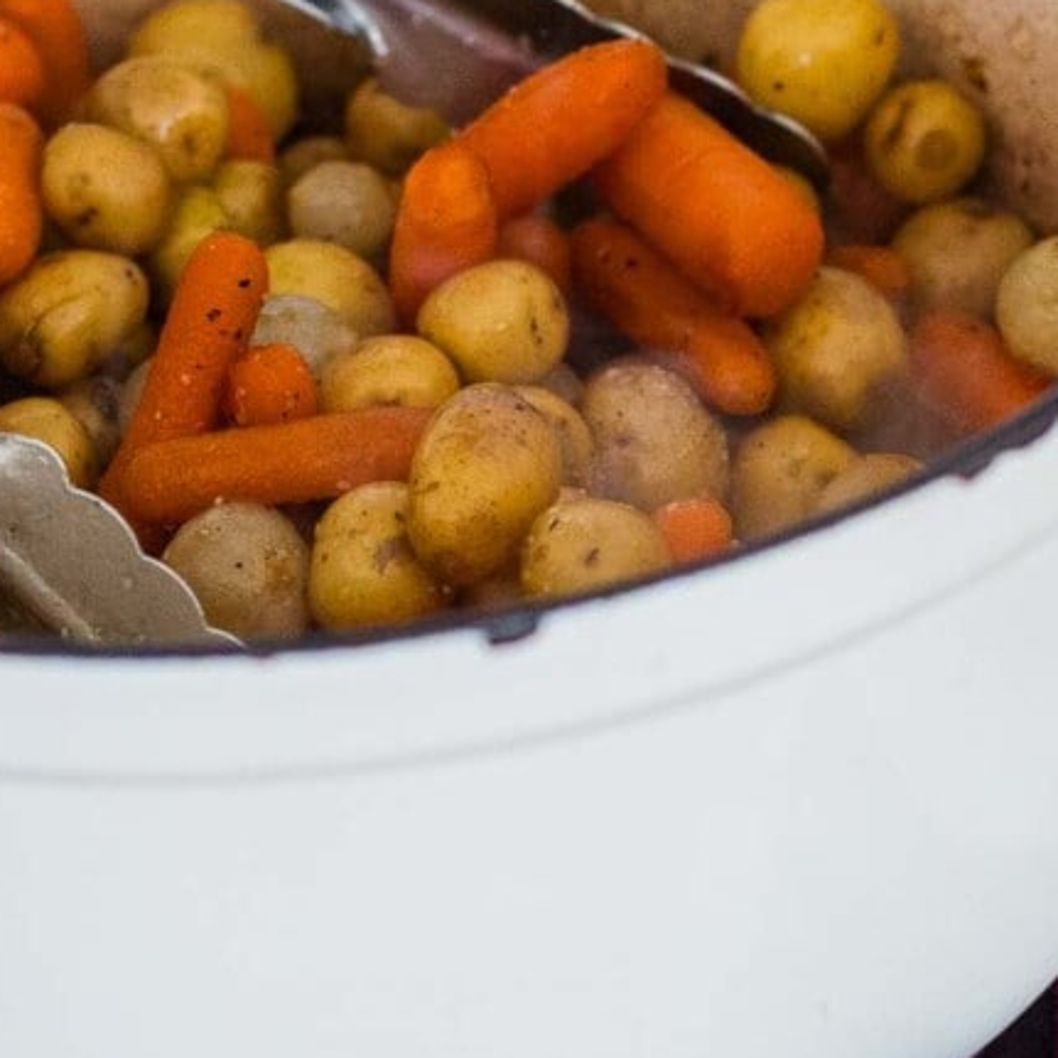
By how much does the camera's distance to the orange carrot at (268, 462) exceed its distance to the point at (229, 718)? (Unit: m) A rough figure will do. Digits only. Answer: 0.16
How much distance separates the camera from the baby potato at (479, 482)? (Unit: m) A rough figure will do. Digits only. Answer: 0.67
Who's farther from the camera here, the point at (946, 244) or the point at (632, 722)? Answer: point at (946, 244)
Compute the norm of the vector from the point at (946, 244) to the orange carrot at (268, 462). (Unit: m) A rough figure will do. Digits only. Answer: 0.14
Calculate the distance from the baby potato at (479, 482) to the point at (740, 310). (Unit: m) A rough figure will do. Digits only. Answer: 0.09
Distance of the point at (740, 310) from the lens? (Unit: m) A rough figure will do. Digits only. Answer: 0.75
